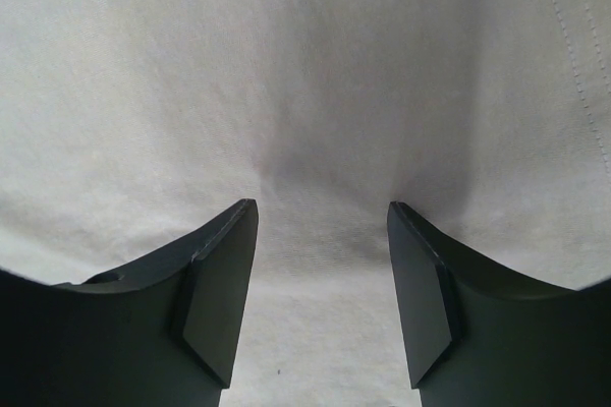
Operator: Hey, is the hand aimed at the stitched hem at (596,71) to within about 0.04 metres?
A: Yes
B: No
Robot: B: No
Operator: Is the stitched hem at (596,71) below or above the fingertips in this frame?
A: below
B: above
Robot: B: above
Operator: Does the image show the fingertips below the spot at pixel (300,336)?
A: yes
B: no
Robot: B: no
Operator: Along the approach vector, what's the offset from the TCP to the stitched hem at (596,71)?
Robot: 0.014 metres
